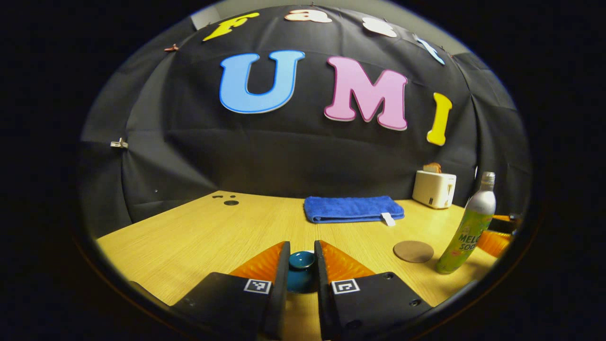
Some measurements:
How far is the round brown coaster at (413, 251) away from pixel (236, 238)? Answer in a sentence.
I get 36.3 centimeters.
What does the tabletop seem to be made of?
Light-colored wood
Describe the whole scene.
A gripper with orange and black fingers reaches over a light wooden table, with a small teal object between its fingers. On the table are a folded blue towel, a round brown coaster, a bottle with a green label and a small white toaster-like object. Behind it hangs a black cloth with large colorful letters on it.
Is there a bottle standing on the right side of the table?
Yes, a bottle with a green label stands on the right side.
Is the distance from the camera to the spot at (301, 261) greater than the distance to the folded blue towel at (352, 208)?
Nope
